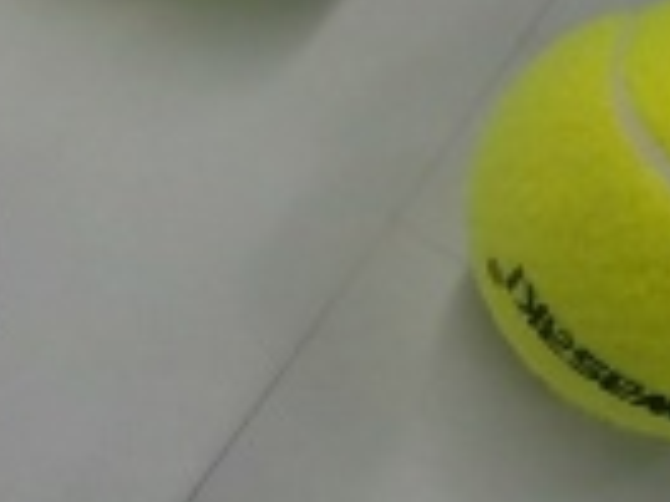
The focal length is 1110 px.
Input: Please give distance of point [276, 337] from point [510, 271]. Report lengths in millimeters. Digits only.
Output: 46
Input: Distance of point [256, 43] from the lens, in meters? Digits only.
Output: 0.217
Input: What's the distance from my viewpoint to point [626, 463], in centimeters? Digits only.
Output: 18.2
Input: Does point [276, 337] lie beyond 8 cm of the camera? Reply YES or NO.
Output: YES
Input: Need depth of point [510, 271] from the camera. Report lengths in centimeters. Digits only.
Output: 15.6
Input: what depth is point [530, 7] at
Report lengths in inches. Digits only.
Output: 9.2
